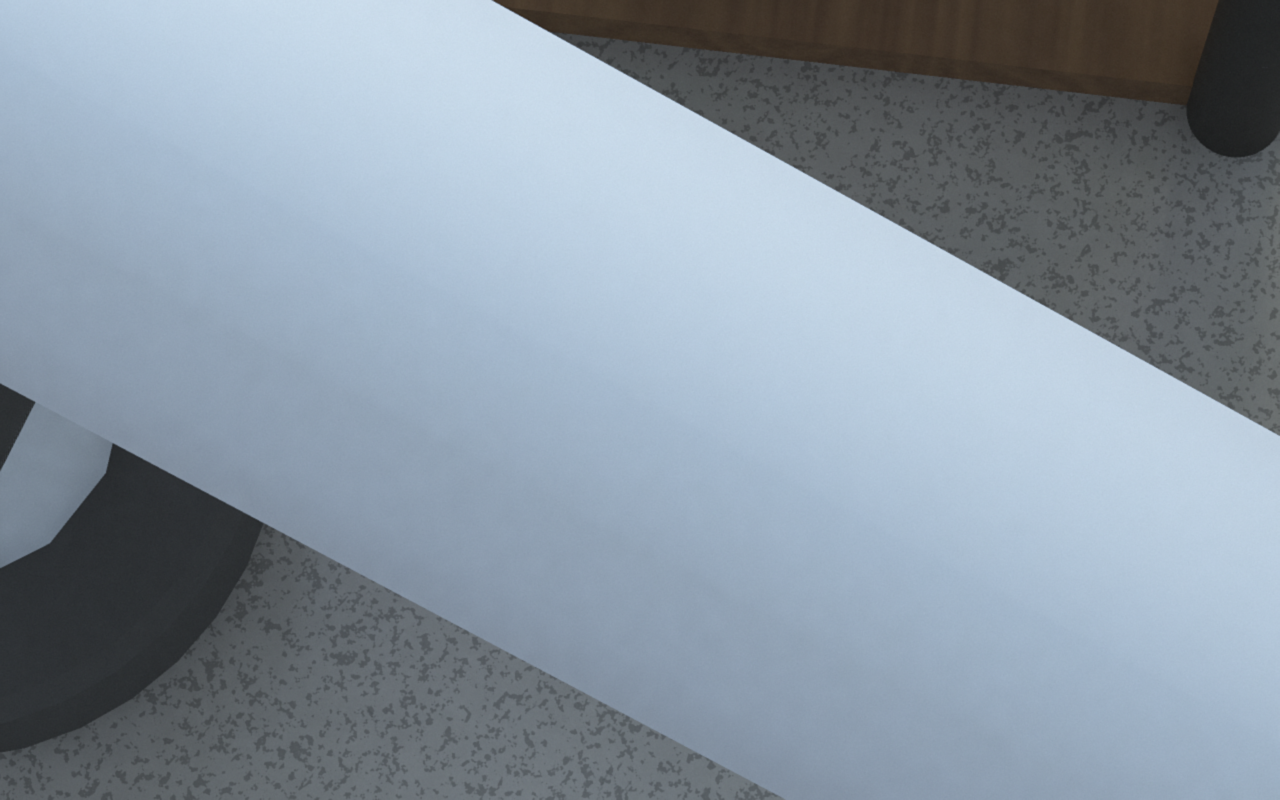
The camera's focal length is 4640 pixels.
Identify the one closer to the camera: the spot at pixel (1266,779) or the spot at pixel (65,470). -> the spot at pixel (1266,779)
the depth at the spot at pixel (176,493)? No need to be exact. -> 920 mm
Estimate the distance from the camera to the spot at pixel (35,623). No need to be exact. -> 913 mm
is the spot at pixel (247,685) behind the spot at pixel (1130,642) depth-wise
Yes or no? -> yes
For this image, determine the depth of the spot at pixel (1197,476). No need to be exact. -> 637 mm
